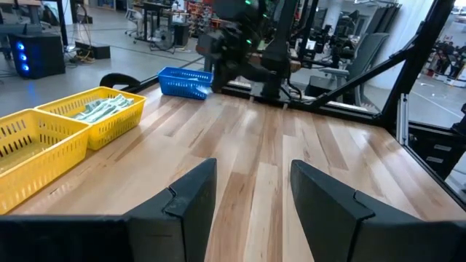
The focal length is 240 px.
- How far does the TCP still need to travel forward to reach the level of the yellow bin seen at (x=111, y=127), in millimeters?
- around 290 millimeters
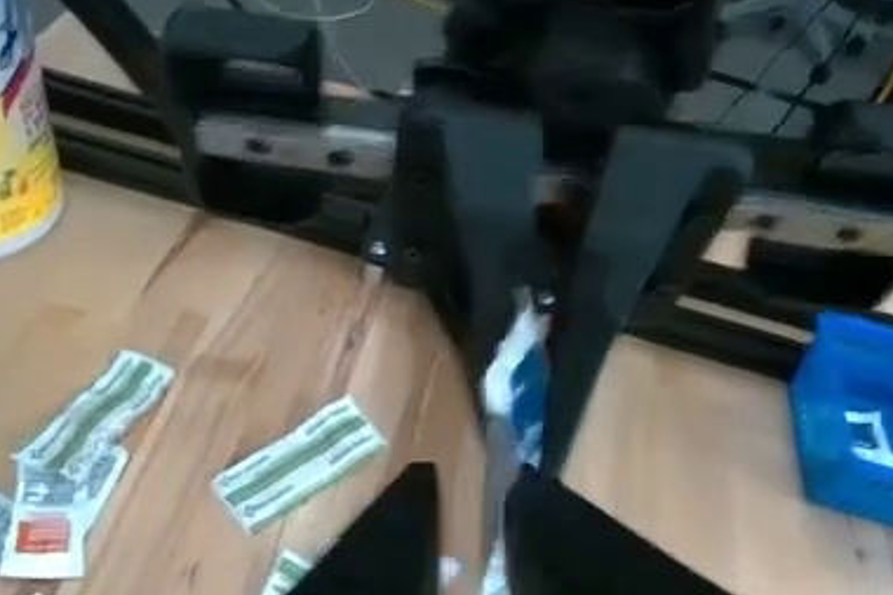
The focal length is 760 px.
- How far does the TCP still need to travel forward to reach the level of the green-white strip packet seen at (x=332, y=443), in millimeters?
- around 255 millimeters
